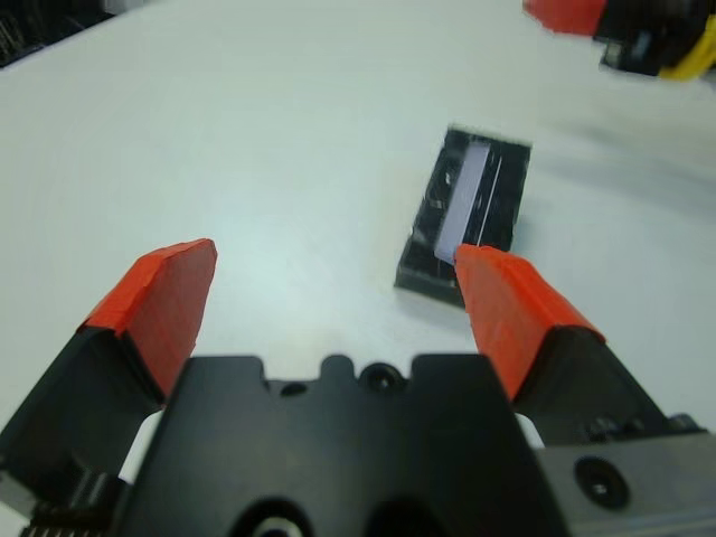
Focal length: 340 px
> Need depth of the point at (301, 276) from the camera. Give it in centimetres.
approx. 21.3 cm
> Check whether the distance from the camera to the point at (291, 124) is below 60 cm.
yes
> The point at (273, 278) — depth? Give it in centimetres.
approx. 21.4 cm
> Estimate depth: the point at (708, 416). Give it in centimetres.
approx. 15.7 cm
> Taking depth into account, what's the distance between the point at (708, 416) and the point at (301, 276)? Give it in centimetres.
approx. 22.3 cm
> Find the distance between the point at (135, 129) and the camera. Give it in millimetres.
approx. 331 mm
